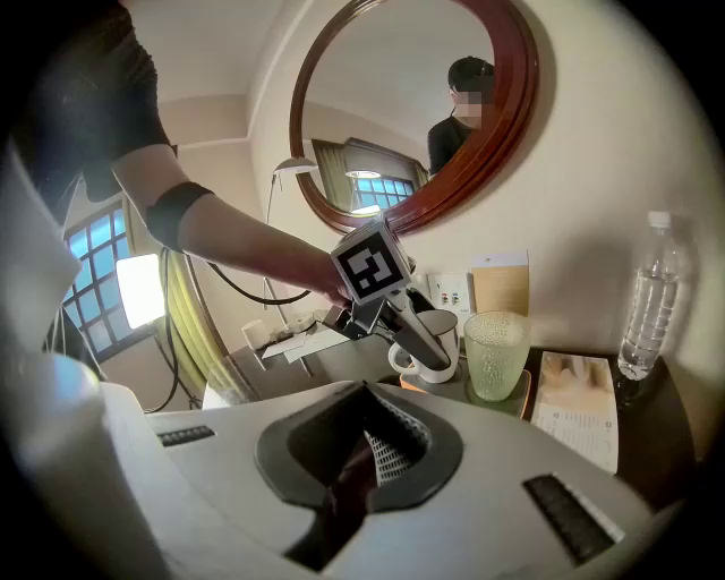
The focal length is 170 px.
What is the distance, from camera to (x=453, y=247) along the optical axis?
0.998 feet

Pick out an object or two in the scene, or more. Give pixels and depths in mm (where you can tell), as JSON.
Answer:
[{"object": "textured green glass", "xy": [496, 354]}, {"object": "cup", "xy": [450, 349], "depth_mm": 202}, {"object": "small orange-edged tray", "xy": [522, 400]}]

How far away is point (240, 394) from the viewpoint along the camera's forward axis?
1.079ft

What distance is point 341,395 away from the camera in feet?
0.294

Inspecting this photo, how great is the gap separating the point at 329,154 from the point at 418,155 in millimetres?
335

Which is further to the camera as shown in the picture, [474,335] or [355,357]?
[355,357]

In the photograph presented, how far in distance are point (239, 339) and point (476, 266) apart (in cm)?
141.2

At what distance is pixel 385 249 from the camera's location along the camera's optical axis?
0.512ft

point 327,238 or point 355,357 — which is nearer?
point 355,357

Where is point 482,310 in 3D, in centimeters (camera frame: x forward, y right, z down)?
(30.2, 23.1, 3.5)

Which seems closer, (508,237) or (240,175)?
(508,237)

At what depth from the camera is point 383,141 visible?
1.014ft

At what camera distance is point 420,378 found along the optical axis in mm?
249

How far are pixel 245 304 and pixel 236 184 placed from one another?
3.050ft

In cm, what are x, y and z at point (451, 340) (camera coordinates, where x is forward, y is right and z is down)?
(19.9, 10.8, 5.9)

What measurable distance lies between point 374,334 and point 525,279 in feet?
1.226

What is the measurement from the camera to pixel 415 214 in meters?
0.314

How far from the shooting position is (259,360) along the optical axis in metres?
0.478
